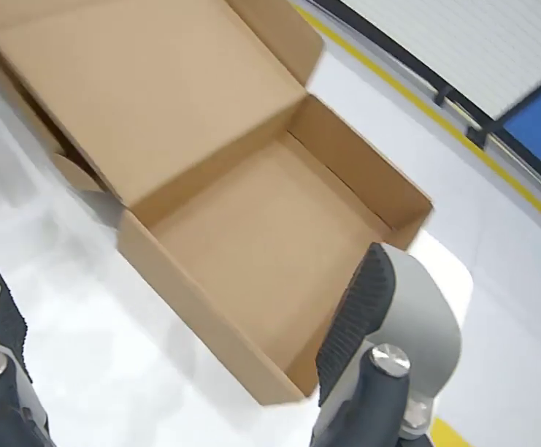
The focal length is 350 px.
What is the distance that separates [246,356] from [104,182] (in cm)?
17.9

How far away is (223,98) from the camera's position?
1.189ft

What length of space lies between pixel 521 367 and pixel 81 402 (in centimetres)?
157.2

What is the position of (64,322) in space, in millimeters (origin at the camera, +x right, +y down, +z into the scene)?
(-170, 85, 265)

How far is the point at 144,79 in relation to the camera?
32.1cm

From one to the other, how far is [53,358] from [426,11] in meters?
2.038

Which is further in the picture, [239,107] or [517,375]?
[517,375]

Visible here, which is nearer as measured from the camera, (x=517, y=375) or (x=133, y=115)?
(x=133, y=115)

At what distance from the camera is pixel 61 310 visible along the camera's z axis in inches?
10.54

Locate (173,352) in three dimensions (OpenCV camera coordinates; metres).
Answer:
(-0.084, 0.115, 0.296)

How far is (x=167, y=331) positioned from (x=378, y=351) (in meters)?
0.258

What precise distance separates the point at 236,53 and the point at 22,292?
0.336 meters

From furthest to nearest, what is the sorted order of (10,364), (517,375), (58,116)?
(517,375) → (58,116) → (10,364)

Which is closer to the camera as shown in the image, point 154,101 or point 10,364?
point 10,364

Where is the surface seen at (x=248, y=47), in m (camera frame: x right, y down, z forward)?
(-0.025, -0.207, 0.417)

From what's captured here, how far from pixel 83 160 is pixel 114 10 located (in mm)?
178

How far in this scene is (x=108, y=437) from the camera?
0.245 metres

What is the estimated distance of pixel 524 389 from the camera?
1333mm

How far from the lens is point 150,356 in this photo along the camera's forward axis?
0.286 meters

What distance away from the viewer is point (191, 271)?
13.00 inches

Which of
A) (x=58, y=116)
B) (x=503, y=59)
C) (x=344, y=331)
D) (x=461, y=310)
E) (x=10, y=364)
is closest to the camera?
(x=10, y=364)

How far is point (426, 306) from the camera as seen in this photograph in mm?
87

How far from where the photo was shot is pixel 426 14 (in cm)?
173.8
